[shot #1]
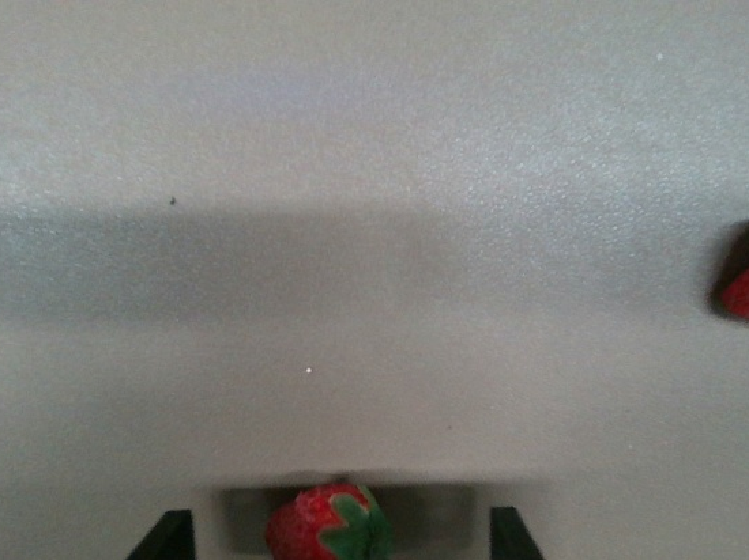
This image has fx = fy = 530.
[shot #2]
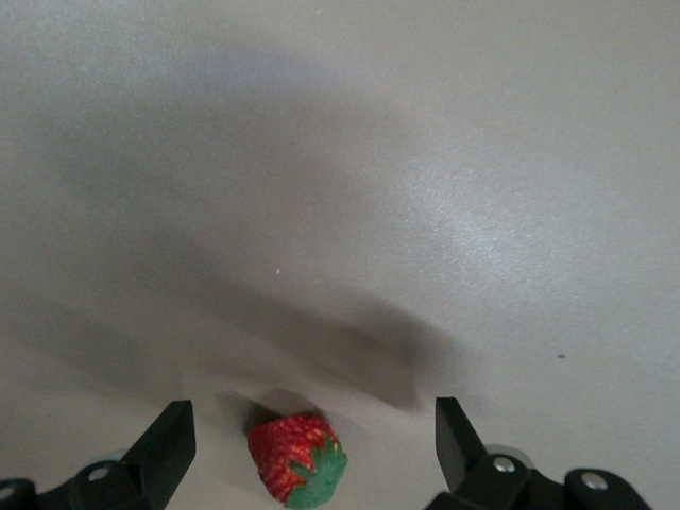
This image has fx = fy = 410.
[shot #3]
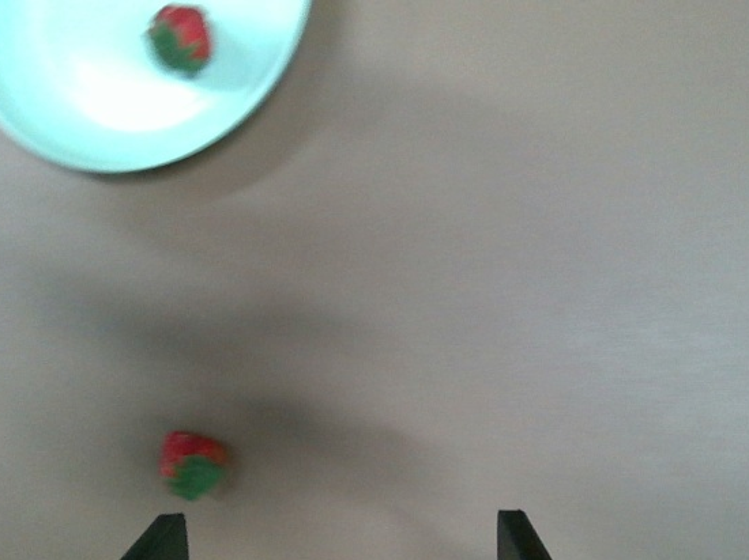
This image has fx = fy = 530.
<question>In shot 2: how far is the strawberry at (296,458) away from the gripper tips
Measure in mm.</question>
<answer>25</answer>
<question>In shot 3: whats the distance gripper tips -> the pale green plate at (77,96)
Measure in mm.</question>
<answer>275</answer>
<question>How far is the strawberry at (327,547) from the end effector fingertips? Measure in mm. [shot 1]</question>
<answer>27</answer>
